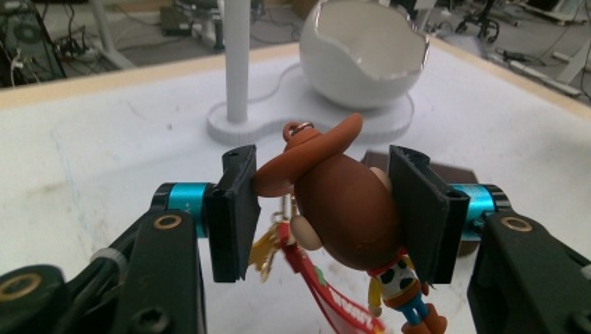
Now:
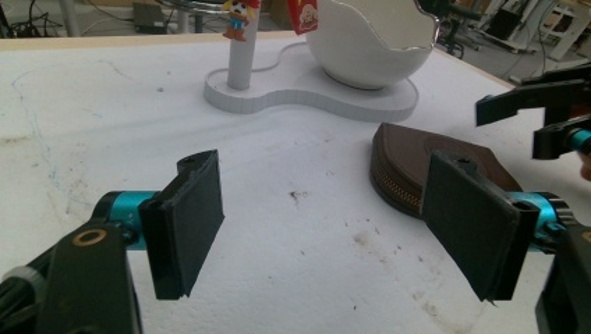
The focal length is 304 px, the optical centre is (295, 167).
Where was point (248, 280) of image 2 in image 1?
[232, 307]
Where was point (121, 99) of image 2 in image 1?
[136, 140]
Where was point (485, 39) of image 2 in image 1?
[526, 12]
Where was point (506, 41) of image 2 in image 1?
[551, 12]
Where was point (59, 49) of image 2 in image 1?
[86, 93]
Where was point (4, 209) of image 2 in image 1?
[47, 250]
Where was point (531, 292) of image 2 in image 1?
hidden
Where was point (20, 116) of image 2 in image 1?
[56, 164]
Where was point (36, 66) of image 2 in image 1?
[69, 113]
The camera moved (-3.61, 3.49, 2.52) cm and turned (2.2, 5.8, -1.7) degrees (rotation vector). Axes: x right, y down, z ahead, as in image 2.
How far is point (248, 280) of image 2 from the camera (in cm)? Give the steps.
Match in image 1: (232, 307)
Lens distortion: small
Corrected for the turn = (232, 307) rotated by (-2.2, -5.8, 1.7) degrees = (193, 323)
Shift in x = 193 − 248 = -55 px
Pixels from centre = 193 − 295 = -102 px
Depth = (focal length × move right − pixels from centre × move ahead) / shift = (304 × (-3.61) − (-102) × 2.52) / (-55) = (-1097.44 − (-257.04)) / (-55) = -840.4 / (-55) = 15.3 cm
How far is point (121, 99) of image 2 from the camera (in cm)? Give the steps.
Match in image 1: (136, 140)
Lens distortion: small
Corrected for the turn = (136, 140) rotated by (-2.2, -5.8, 1.7) degrees = (96, 145)
Shift in y = 145 − 99 = 46 px
Pixels from centre = 145 − 167 = -22 px
Depth = (focal length × move down − pixels from centre × move ahead) / shift = (304 × 3.49 − (-22) × 2.52) / 46 = (1060.96 − (-55.44)) / 46 = 1116.4 / 46 = 24.3 cm
